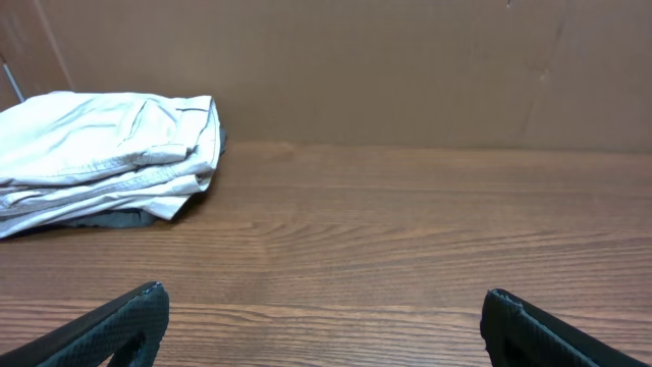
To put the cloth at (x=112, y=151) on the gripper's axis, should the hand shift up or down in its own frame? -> down
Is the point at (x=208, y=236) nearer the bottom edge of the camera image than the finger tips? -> no
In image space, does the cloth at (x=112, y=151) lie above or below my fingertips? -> above
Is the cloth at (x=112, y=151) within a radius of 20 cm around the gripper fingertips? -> no
